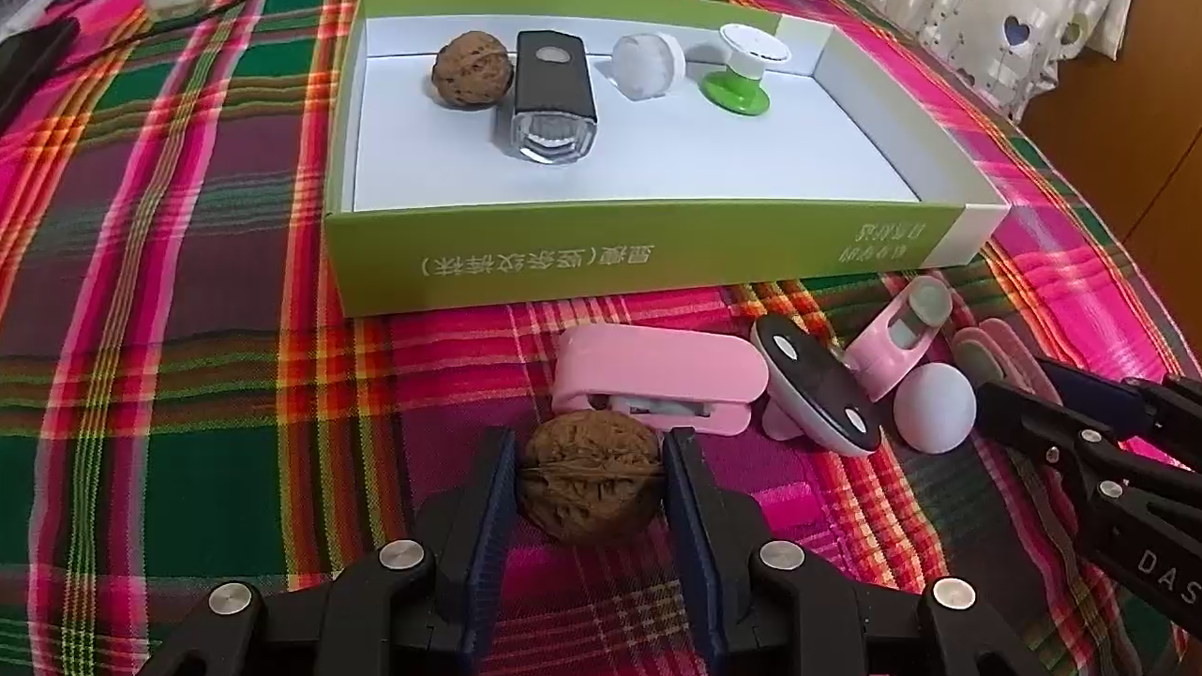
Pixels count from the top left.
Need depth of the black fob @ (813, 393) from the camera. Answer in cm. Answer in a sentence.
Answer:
The camera sees the black fob @ (813, 393) at a depth of 12.7 centimeters.
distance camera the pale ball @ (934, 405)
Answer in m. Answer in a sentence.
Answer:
The pale ball @ (934, 405) is at a depth of 0.138 meters.
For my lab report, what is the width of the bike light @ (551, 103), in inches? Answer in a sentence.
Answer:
From the image, the width of the bike light @ (551, 103) is estimated at 1.1 inches.
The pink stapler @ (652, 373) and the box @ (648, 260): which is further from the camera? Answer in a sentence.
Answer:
Of the two, the pink stapler @ (652, 373) and the box @ (648, 260), the farther is the box.
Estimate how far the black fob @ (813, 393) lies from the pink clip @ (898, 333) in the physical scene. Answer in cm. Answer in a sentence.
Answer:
The distance from the pink clip @ (898, 333) to the black fob @ (813, 393) is 4.3 centimeters.
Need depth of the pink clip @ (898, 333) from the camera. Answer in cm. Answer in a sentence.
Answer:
Relative to the camera, the pink clip @ (898, 333) sits at a depth of 14.7 centimeters.
